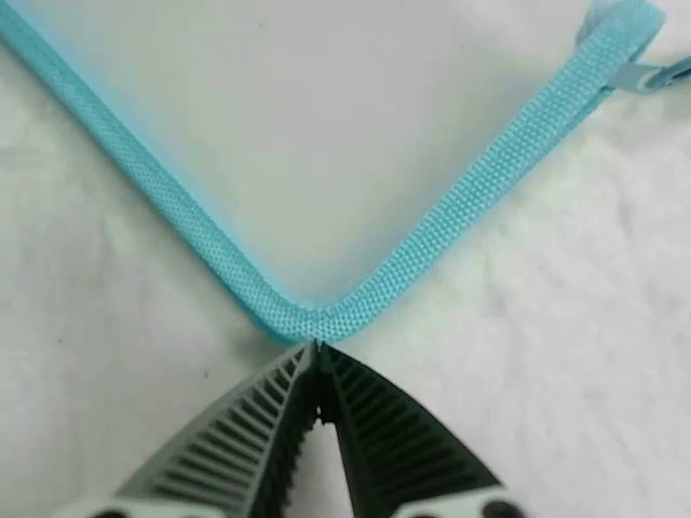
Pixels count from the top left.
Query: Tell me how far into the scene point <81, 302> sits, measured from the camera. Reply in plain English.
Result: Roughly 0.17 metres.
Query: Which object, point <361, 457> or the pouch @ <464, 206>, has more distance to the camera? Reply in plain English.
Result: Looks like the pouch @ <464, 206>.
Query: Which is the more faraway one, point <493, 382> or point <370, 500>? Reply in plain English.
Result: Point <493, 382>, by depth.
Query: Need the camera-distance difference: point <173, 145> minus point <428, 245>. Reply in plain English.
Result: 0.04 metres farther.
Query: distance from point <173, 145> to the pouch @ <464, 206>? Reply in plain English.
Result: About 0.11 metres apart.
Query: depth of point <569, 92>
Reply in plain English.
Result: Somewhere near 0.13 metres.
